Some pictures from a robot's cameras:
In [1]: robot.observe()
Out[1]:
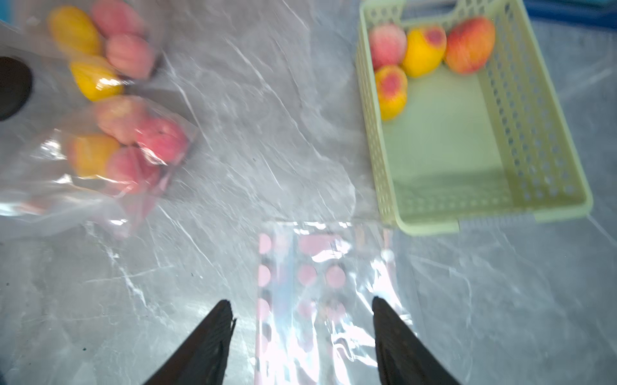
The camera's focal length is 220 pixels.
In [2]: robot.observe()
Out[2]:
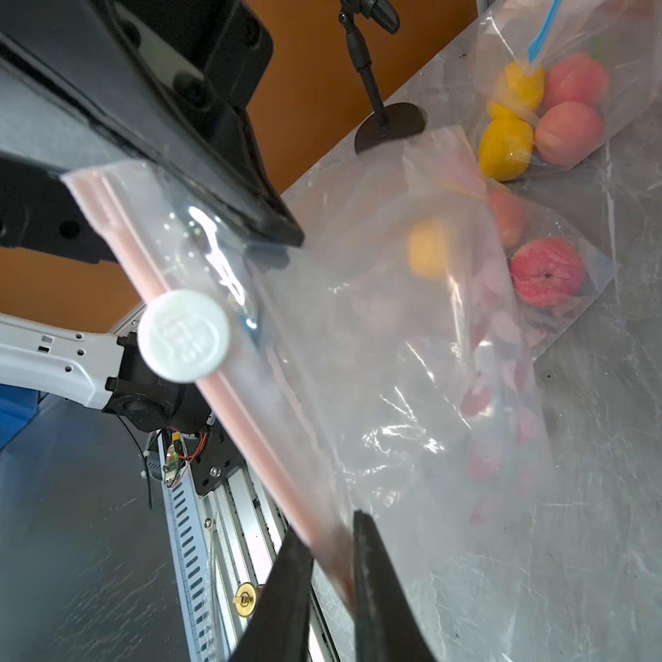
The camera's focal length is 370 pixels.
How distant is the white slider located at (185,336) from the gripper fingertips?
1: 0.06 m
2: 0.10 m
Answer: 1
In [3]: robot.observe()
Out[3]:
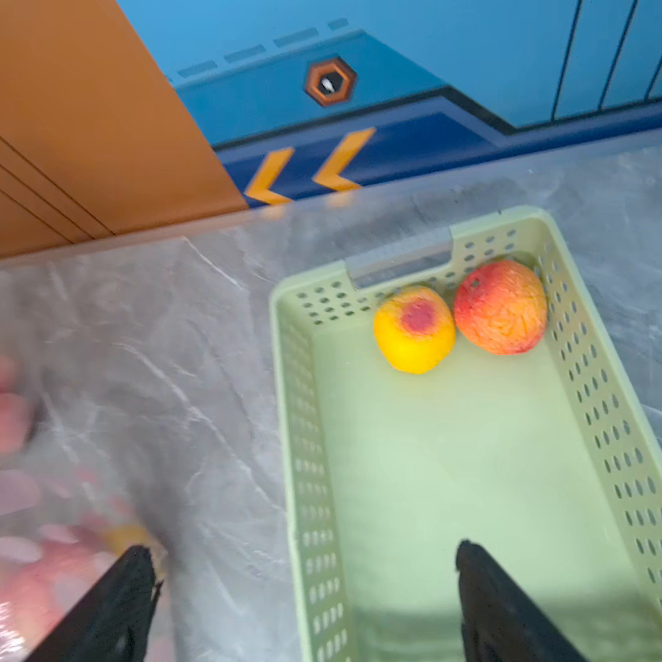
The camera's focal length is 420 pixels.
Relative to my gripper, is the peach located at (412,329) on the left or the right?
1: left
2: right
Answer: 2
